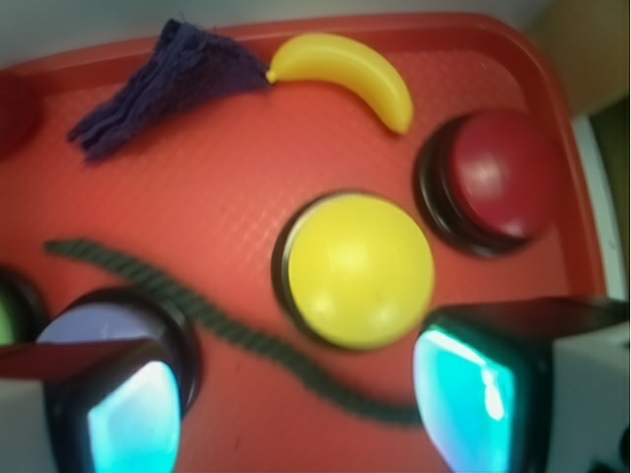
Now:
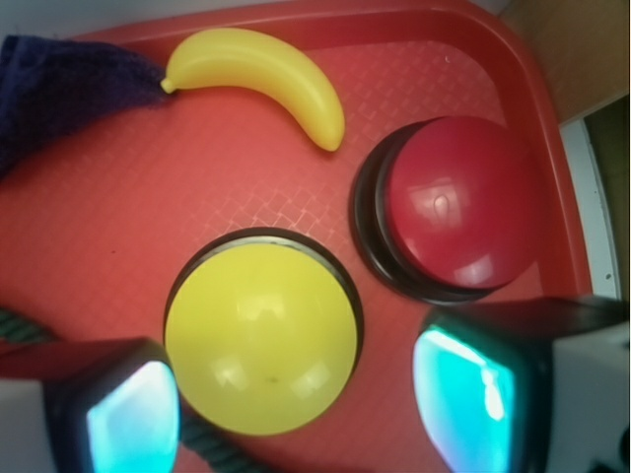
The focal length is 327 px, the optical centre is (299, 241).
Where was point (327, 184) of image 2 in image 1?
[395, 159]
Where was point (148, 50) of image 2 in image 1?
[255, 47]
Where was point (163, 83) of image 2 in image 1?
[268, 74]
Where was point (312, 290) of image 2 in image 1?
[401, 229]
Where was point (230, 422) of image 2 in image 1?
[341, 327]
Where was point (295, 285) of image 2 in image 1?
[390, 225]
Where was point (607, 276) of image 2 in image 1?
[610, 243]
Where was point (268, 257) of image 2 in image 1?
[369, 205]
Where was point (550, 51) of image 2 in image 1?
[564, 63]
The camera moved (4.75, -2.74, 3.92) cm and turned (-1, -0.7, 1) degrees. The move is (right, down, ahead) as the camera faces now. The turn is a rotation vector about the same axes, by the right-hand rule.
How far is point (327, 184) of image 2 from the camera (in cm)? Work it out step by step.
In image 1: (395, 159)
Lens distortion: small
With the camera's turn undone = (395, 159) rotated by (1, 0.7, -1) degrees = (398, 151)
Parallax in x = 398 - 327 = 71 px
Pixels from centre = 398 - 299 = 99 px
Depth = (focal length × move right - pixels from centre × move ahead) / parallax = (327 × 4.75 - 99 × 3.92) / 71 = (1553.25 - 388.08) / 71 = 1165.17 / 71 = 16.4 cm
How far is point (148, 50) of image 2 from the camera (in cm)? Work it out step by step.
In image 1: (255, 47)
Lens distortion: too large to triangulate
Depth ≈ 15.5 cm
